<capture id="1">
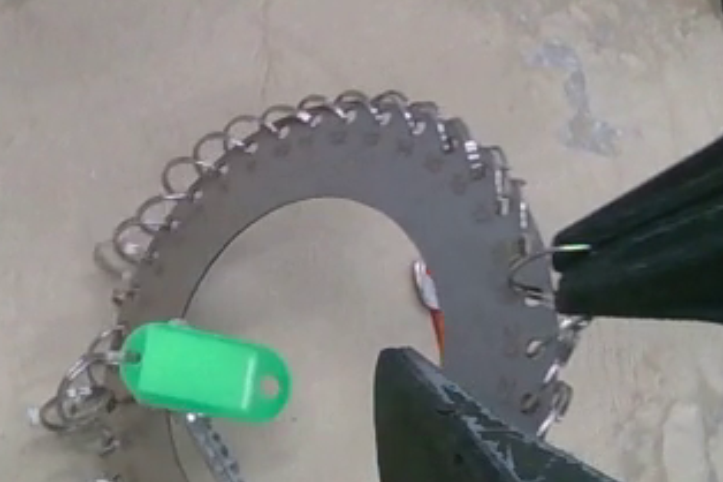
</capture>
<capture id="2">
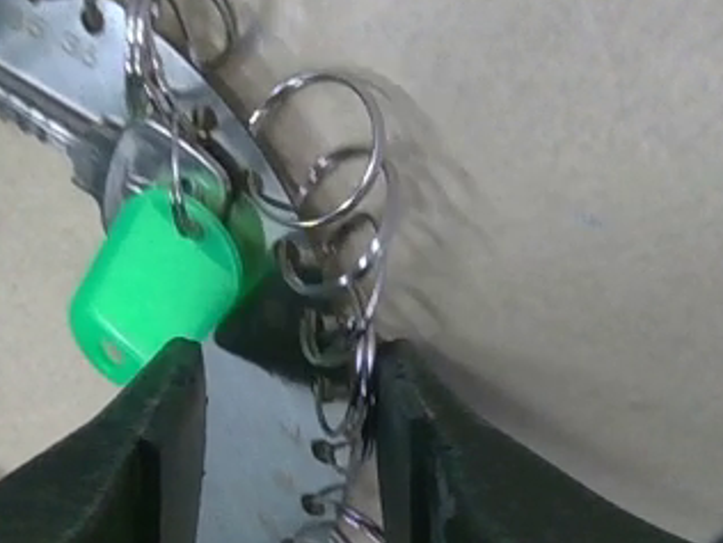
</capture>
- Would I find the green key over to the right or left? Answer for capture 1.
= left
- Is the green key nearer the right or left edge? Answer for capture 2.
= left
